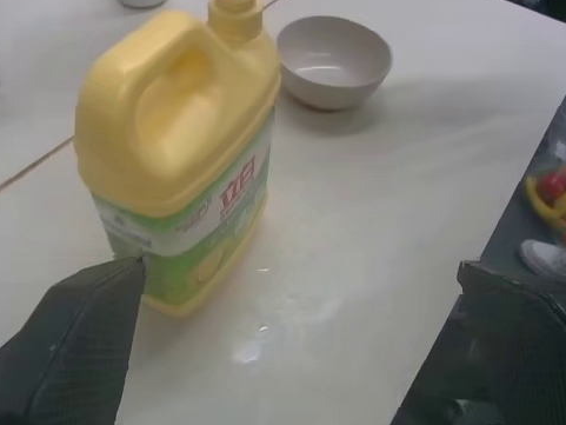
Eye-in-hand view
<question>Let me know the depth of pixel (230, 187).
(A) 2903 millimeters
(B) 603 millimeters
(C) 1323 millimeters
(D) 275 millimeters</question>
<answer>(D)</answer>
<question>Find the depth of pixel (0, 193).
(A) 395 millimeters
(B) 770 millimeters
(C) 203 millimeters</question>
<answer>(A)</answer>
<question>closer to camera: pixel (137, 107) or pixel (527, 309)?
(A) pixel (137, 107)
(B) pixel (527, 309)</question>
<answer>(B)</answer>
